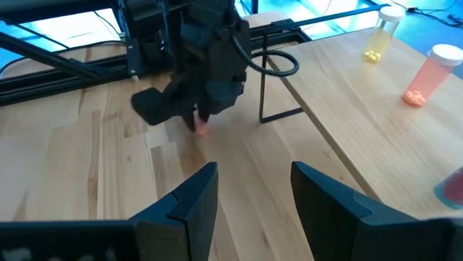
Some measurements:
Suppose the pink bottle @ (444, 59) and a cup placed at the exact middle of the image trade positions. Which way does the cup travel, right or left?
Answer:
Right
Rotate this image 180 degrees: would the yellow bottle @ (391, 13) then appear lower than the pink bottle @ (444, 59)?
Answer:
Yes
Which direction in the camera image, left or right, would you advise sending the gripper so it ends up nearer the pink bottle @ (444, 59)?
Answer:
Right
